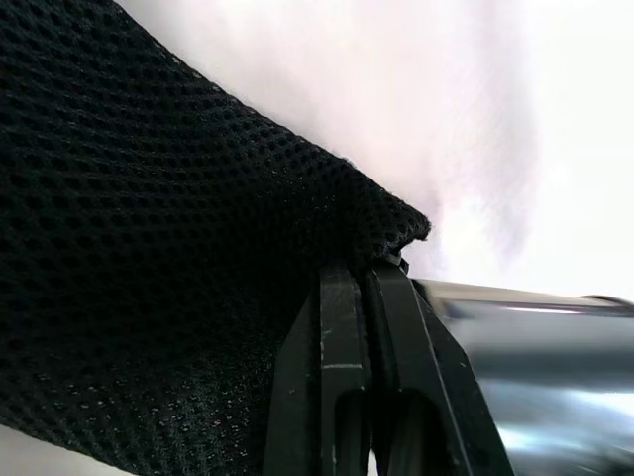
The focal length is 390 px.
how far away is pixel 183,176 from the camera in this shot 10.3cm
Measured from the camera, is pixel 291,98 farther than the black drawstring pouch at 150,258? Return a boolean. True
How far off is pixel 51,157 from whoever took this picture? 8.1cm
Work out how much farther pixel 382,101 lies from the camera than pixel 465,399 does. 11.1cm
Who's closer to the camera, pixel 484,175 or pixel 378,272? Pixel 378,272
